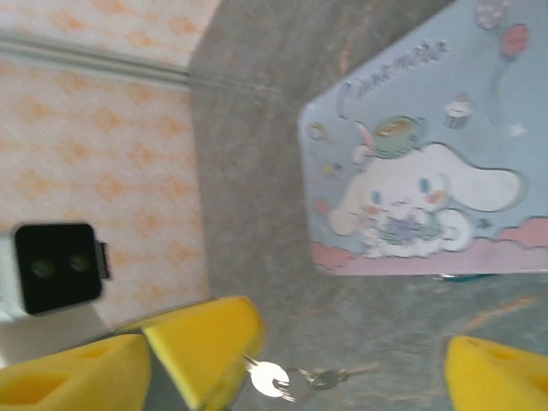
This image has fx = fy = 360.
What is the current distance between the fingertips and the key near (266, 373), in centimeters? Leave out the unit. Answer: 6.7
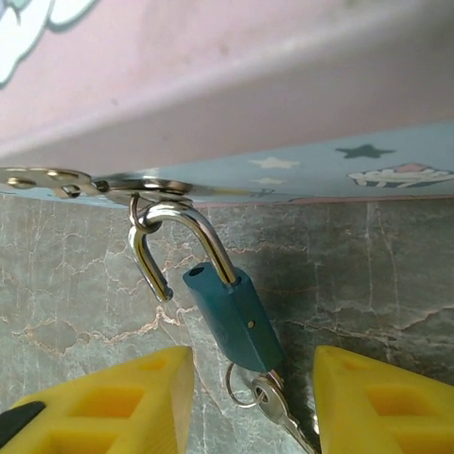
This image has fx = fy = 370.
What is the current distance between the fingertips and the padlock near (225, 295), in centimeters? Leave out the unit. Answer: 2.1
